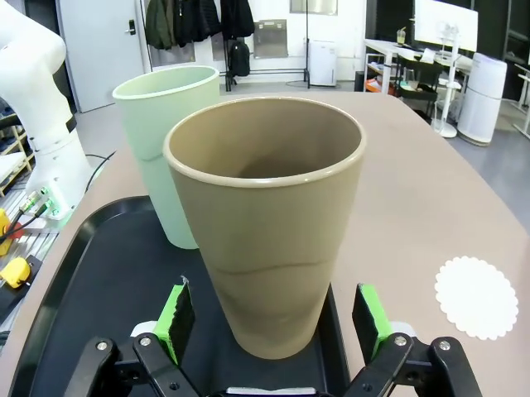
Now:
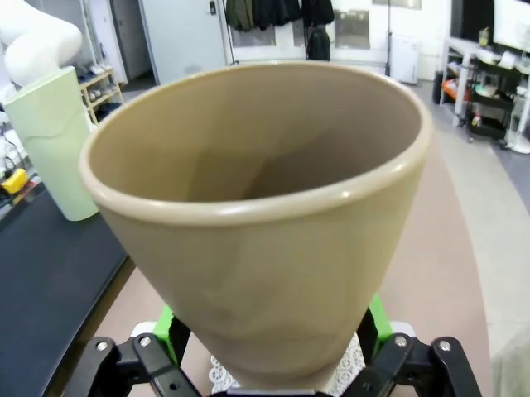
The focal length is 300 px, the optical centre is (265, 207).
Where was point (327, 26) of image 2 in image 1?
[246, 38]
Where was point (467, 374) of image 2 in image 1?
on the gripper
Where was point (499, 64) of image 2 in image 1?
[421, 59]
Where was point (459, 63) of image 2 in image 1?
[379, 62]
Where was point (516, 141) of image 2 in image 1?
[441, 127]
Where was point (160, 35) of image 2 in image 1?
[79, 59]
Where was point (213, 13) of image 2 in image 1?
[132, 33]
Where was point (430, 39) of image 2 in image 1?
[346, 42]
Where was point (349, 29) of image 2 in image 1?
[268, 39]
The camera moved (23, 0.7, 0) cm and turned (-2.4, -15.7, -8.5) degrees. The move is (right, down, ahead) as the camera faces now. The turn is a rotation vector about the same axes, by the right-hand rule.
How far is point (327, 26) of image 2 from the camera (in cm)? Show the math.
Match in image 1: (246, 38)
Lens distortion: too large to triangulate
Estimated depth ≈ 316.0 cm
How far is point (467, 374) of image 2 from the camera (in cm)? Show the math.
Match in image 1: it moves with the camera, so can't triangulate
Estimated depth ≈ 7.0 cm
